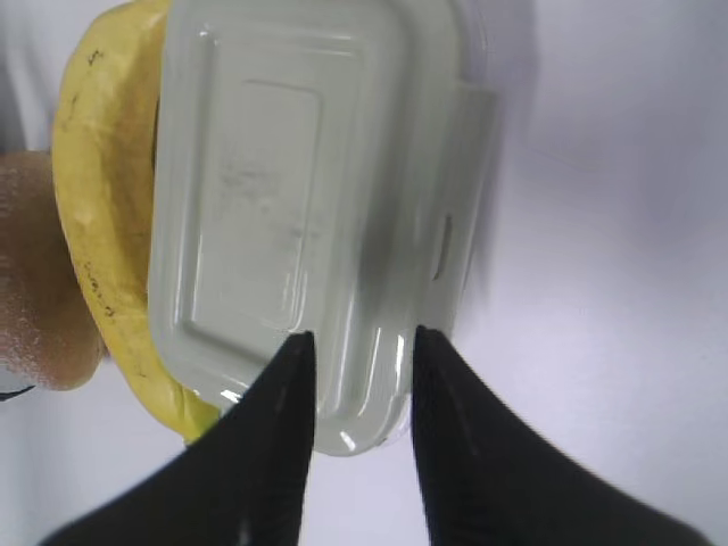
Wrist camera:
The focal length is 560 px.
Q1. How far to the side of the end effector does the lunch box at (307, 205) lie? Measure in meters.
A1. 0.014 m to the left

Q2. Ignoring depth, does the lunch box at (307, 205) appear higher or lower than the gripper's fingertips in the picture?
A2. higher

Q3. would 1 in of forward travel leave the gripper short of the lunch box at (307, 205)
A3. yes

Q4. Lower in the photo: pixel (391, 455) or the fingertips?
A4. pixel (391, 455)

